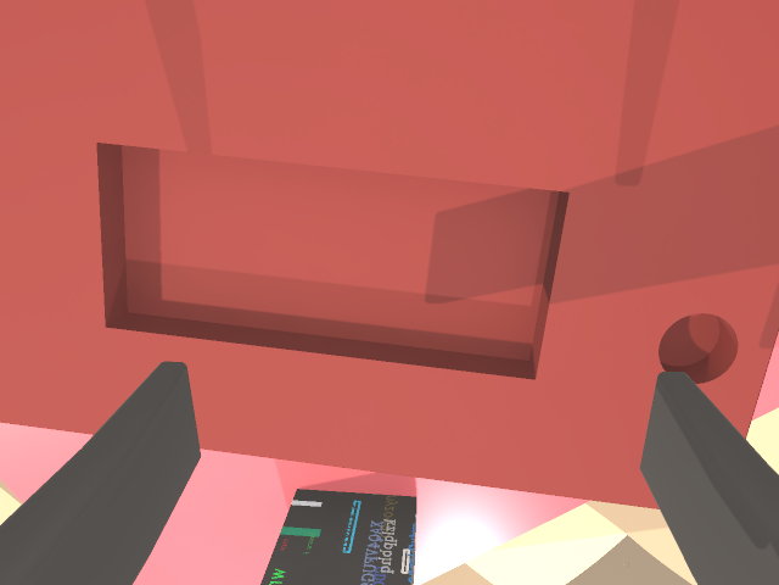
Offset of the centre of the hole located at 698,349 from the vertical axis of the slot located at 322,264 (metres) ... 0.075
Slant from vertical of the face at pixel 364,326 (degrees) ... 90
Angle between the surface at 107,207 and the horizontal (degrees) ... 90
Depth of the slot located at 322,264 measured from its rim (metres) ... 0.010
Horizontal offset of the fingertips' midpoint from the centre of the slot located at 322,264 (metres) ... 0.025
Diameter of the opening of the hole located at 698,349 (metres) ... 0.015
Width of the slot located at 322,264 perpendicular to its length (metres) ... 0.038
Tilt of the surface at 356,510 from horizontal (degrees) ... 90
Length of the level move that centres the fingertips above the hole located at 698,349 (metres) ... 0.053
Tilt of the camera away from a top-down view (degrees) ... 18
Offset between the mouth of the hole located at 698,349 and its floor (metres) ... 0.009
